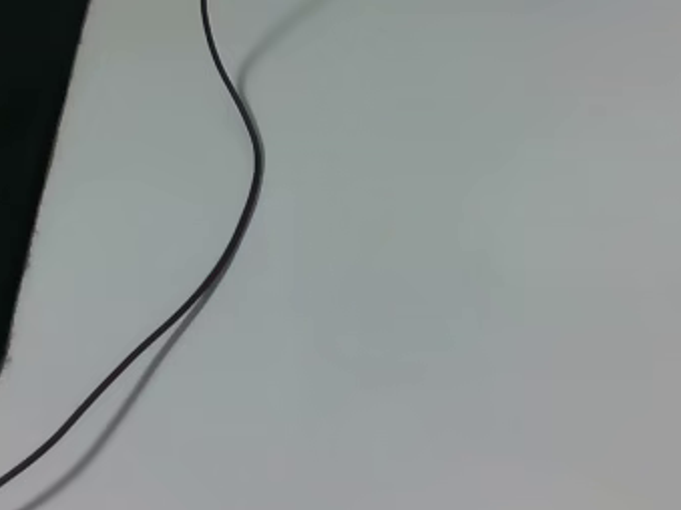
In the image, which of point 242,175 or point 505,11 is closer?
point 242,175

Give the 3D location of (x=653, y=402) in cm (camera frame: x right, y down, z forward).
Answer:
(10.0, 4.7, 40.1)

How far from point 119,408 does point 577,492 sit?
14.8cm

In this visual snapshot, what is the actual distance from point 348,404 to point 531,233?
9.5cm

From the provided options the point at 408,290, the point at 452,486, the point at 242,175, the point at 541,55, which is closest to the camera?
the point at 452,486

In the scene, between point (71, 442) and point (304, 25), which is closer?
point (71, 442)

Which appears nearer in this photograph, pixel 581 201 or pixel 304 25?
pixel 581 201

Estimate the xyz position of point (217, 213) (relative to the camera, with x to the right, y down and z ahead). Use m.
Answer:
(-0.045, -0.015, 0.447)

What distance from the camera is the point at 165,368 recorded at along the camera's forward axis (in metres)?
0.410

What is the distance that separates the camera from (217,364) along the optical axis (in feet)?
1.349

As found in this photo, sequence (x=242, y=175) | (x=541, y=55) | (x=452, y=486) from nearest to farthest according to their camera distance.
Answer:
(x=452, y=486) < (x=242, y=175) < (x=541, y=55)

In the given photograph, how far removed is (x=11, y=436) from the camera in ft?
1.302

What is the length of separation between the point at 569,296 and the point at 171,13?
0.683 feet

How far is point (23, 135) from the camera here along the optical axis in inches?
18.43

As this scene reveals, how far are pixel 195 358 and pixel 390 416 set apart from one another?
0.226 feet

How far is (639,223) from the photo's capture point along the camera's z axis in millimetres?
442

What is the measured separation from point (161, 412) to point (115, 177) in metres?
0.103

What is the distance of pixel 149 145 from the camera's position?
46.7cm

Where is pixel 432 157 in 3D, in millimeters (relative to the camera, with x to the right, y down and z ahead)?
(35, -37, 461)

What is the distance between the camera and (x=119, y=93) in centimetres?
48.3

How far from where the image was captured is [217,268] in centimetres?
43.3

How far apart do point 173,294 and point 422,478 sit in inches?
4.29

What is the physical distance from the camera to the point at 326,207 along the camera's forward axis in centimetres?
44.8
